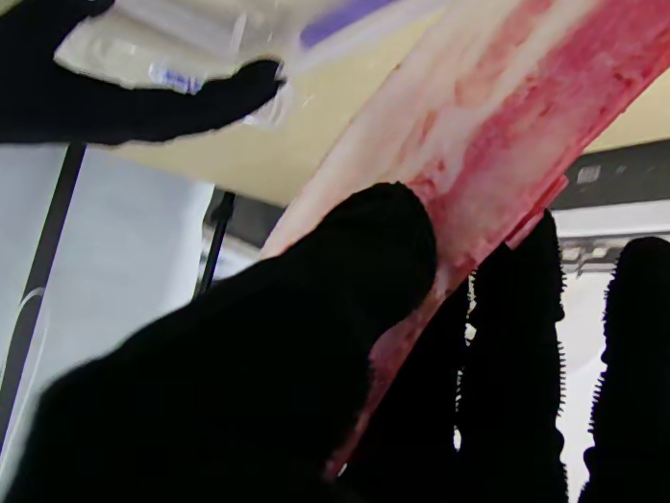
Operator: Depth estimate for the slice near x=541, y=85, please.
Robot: Approx. 10.1 cm
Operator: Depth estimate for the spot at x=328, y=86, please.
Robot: Approx. 50.5 cm
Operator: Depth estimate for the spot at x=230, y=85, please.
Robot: Approx. 37.0 cm
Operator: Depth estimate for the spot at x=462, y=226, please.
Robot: Approx. 10.8 cm
